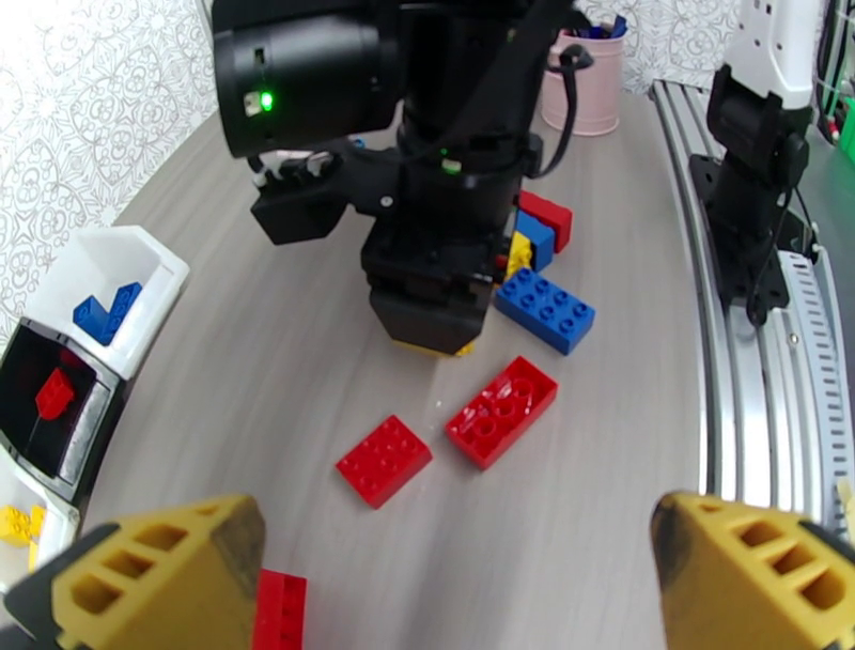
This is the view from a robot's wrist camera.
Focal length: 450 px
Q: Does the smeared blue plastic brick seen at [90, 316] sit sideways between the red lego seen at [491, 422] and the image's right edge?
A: no
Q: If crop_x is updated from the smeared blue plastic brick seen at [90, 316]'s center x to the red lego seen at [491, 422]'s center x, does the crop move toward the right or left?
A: right
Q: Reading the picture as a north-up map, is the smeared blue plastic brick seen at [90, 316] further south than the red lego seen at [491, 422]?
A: no
